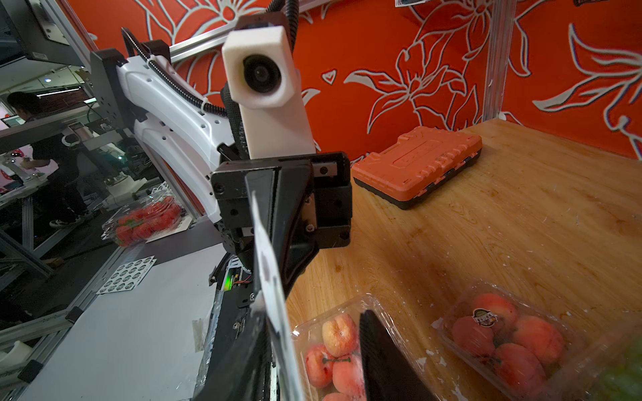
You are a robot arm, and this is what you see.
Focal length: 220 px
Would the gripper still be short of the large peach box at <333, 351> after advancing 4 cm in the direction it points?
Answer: yes
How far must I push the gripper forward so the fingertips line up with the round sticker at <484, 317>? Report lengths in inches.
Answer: 4.5 in
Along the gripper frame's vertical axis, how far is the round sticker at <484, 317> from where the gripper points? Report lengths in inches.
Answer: down: 5.8 in
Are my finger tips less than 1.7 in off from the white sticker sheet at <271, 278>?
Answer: yes
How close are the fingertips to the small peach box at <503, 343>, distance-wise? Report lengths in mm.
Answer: 275 mm
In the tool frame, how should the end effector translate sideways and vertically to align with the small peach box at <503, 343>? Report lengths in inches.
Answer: right: 8.1 in / down: 6.2 in
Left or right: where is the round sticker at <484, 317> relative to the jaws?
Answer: right
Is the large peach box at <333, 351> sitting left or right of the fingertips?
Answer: right
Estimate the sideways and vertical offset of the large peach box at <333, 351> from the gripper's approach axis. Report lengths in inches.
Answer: right: 0.8 in / down: 7.1 in
